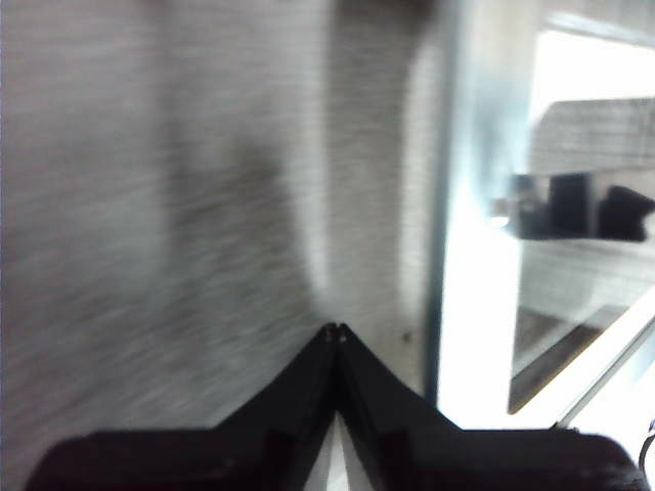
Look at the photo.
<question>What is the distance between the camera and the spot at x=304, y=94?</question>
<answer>About 11.1 centimeters.</answer>
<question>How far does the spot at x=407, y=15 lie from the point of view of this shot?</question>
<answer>About 12.7 centimeters.</answer>
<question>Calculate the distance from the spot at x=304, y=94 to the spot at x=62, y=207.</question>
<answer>About 5.7 centimeters.</answer>
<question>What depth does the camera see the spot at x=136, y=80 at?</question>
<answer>About 8.6 centimeters.</answer>
